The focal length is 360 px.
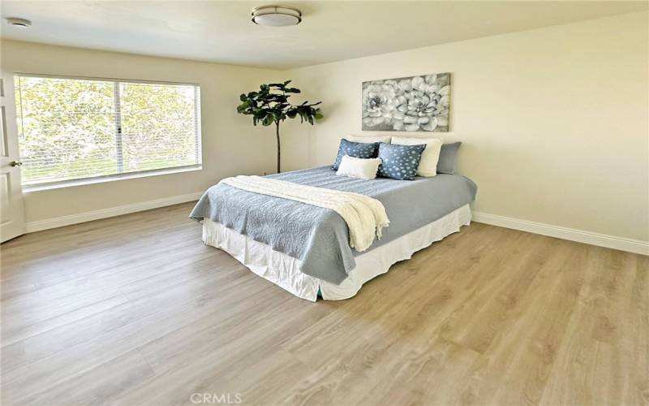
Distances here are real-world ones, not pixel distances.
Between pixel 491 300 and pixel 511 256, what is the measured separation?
0.97m

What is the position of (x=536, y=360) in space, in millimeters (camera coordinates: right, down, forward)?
(1098, 817, 1875)

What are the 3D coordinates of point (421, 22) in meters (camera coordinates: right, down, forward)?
(0.88, -1.64, 3.30)

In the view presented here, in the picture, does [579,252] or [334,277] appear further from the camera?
[579,252]

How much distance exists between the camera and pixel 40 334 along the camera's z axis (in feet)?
6.95

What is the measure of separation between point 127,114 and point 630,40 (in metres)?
5.46

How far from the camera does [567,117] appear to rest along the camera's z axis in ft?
11.7

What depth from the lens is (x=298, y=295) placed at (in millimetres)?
2600

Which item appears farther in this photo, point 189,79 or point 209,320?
point 189,79

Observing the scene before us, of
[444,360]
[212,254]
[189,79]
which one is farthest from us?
[189,79]

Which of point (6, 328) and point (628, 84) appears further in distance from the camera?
point (628, 84)

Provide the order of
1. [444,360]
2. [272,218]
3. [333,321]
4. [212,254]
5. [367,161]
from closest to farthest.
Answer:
1. [444,360]
2. [333,321]
3. [272,218]
4. [212,254]
5. [367,161]

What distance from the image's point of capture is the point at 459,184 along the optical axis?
4055 mm

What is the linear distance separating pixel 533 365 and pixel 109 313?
98.8 inches

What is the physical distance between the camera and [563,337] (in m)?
2.08

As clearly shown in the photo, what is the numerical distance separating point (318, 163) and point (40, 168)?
3.68 metres

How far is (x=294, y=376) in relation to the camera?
1.78 meters

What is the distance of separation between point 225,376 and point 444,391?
3.45 feet

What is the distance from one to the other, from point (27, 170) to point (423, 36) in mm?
4570

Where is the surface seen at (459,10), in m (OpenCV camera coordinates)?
(1.11, -1.58, 2.98)

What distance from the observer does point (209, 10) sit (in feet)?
9.37

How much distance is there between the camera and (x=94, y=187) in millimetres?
4500

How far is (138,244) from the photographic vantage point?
366 cm
